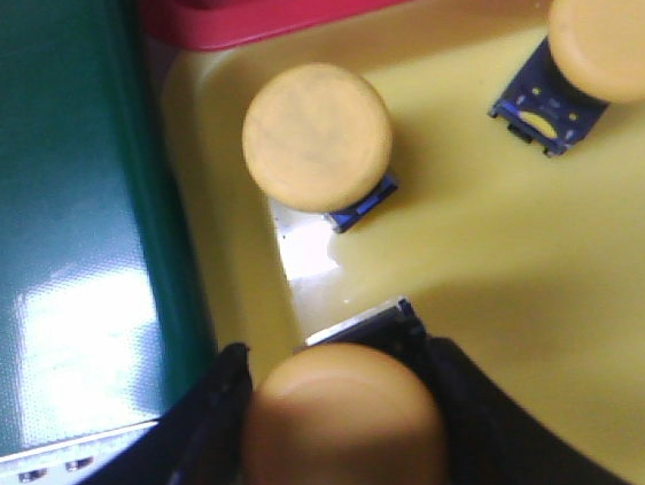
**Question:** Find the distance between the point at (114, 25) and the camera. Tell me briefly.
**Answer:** Looks like 6.1 in.

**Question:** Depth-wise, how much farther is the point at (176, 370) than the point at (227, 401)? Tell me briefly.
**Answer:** Roughly 2.3 in farther from the camera.

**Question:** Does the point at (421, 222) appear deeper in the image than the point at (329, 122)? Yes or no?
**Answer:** yes

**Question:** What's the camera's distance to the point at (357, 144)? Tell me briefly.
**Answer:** Close to 5.4 in.

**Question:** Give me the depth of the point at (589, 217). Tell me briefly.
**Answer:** Estimated at 8.1 in.

